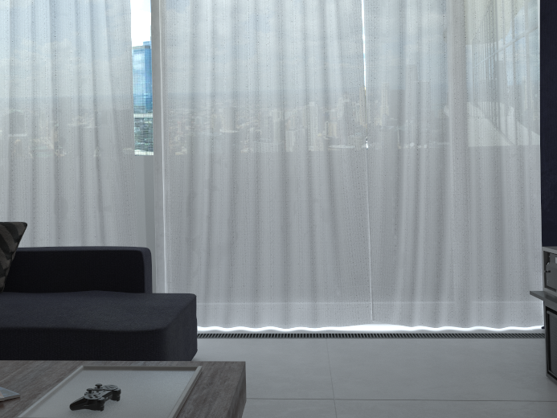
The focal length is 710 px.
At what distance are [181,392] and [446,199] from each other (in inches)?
102

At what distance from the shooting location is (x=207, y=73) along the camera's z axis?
3.93 metres

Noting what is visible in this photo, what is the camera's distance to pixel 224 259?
3.93 meters

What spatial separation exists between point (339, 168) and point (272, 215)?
449mm

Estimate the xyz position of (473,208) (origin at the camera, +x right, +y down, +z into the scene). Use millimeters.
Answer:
(1033, -5, 3868)

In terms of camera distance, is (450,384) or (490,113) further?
(490,113)

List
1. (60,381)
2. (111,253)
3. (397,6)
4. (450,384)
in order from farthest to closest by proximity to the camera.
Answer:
1. (397,6)
2. (111,253)
3. (450,384)
4. (60,381)

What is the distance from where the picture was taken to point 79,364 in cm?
180

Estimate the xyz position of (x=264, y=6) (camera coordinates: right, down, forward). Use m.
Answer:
(-0.08, -1.13, 3.91)

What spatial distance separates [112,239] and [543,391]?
2351 mm

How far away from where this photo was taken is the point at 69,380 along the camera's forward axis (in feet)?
5.33

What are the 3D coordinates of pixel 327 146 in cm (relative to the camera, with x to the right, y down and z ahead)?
(26, -34, 384)

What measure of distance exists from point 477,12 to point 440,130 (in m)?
0.68

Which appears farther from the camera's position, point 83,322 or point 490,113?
point 490,113

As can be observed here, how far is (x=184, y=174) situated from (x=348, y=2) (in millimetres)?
1302

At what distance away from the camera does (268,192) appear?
3.94 meters

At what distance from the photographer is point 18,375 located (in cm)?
169

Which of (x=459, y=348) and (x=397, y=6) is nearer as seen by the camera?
(x=459, y=348)

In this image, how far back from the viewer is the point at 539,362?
3.18 m

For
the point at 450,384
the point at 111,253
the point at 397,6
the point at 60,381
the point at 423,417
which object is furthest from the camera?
the point at 397,6

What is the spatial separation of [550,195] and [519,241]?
29cm

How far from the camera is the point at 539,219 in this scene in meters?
3.88

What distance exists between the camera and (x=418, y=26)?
3.83m
